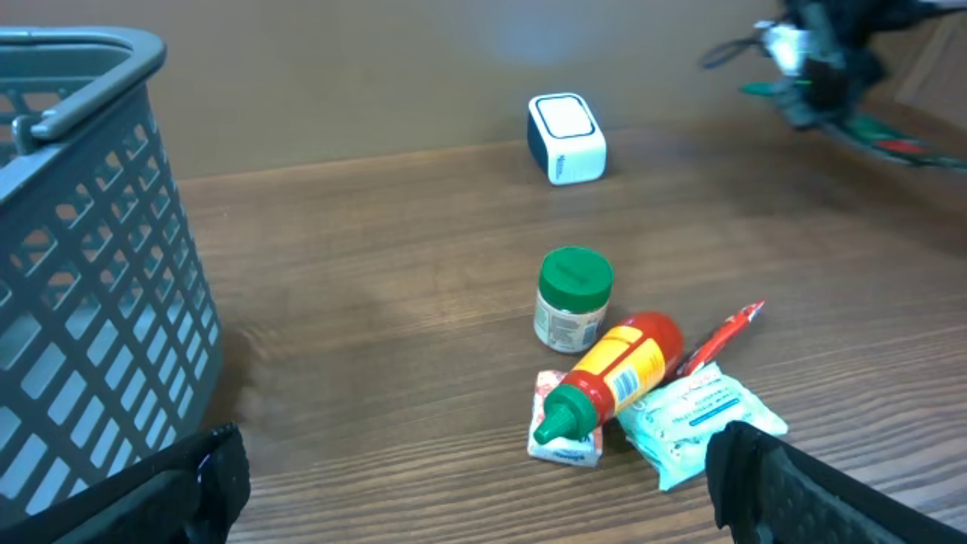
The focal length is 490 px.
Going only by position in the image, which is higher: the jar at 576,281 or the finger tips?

The jar at 576,281.

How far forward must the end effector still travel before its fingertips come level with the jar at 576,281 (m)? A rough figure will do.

0.32 metres.

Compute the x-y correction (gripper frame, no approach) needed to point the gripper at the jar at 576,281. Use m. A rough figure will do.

0.08 metres to the right; 0.13 metres down.

